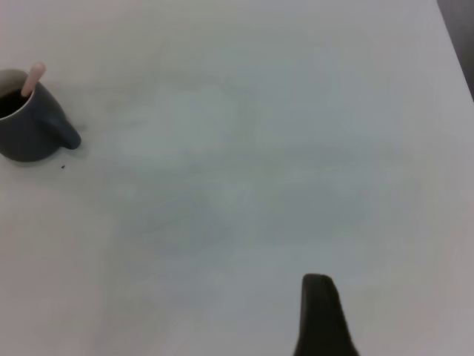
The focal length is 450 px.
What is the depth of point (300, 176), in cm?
53.8
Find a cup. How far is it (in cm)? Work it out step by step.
Pixel: (29, 133)
Opposite edges: (27, 74), (43, 158)
Size in the image = sqrt((43 - 27)^2 + (158 - 74)^2) = 86 px
Actual size ≈ 10.7 cm
Depth = focal length * actual size / size in the image = 450 * 10.7 / 86 = 56.0 cm
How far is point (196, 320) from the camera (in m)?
0.46
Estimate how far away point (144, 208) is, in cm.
52.9
